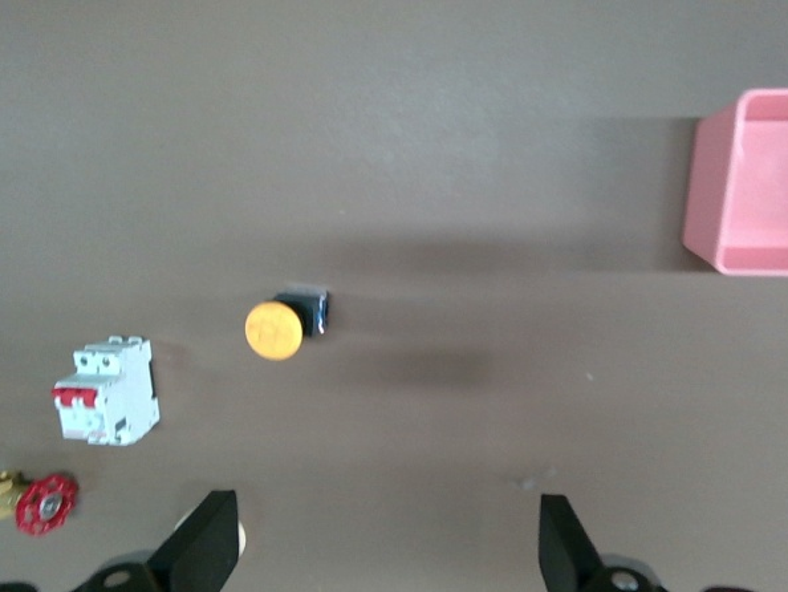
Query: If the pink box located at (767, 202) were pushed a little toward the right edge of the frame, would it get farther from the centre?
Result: yes
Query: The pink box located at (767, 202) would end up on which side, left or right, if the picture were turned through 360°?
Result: right
